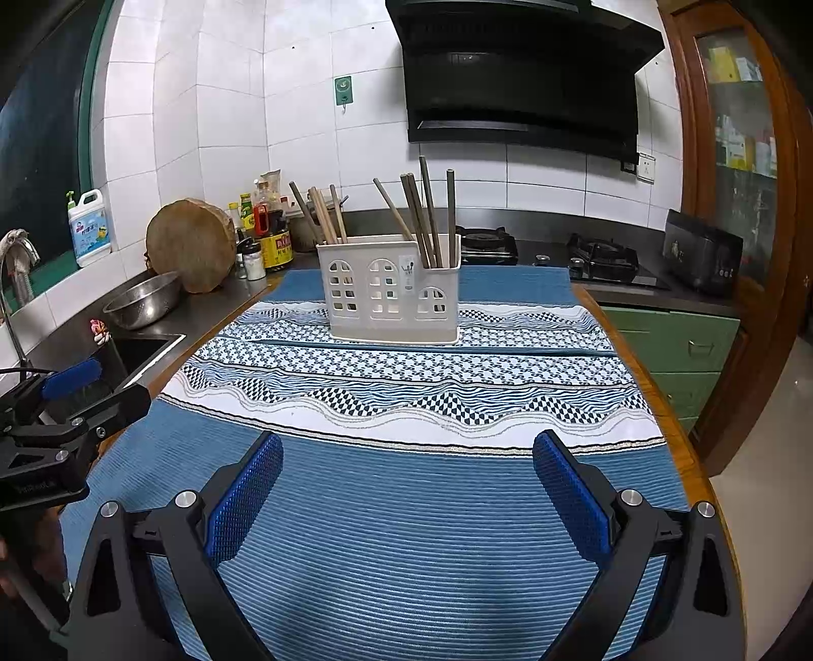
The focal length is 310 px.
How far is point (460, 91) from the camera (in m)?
0.807
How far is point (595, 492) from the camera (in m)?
0.064
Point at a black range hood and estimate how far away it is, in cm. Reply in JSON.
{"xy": [512, 99], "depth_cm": 79.1}
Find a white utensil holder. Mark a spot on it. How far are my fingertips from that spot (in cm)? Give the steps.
Where the fingertips would meet: pixel (407, 432), depth ≈ 12.9 cm
White utensil holder: pixel (382, 297), depth ≈ 41.4 cm
Ahead = object depth − fingertip depth = 41.4 − 12.9 = 28.5 cm
Right of the fingertips ≈ -3.2 cm
Down from the fingertips ≈ -10.2 cm
Total distance = √(ahead² + right² + down²) = √(28.5² + (-3.2)² + (-10.2)²) = 30.4 cm
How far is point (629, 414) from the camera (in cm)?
28.6
